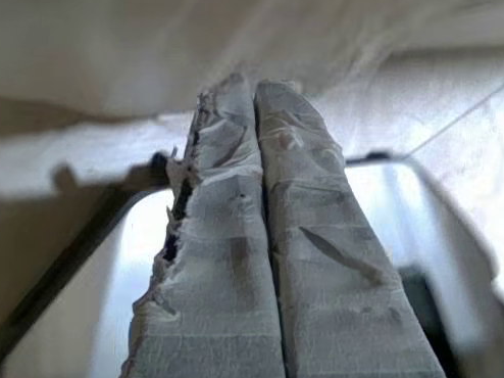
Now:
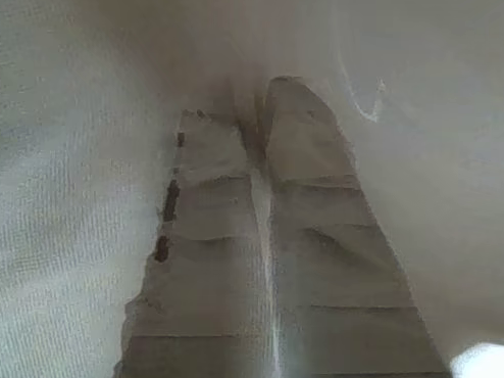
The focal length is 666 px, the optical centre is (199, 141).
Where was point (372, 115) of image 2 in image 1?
out of view
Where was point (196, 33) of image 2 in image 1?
out of view
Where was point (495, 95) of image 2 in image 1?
out of view
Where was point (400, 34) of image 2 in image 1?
out of view
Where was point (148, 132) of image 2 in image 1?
out of view
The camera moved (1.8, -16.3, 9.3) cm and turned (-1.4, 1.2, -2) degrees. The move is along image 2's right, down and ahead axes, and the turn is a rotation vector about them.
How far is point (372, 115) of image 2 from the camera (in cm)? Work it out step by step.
Same point in image 1: out of view, so can't triangulate
Depth: about 16.6 cm
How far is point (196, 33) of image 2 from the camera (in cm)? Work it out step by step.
Same point in image 1: out of view, so can't triangulate
Depth: about 14.1 cm
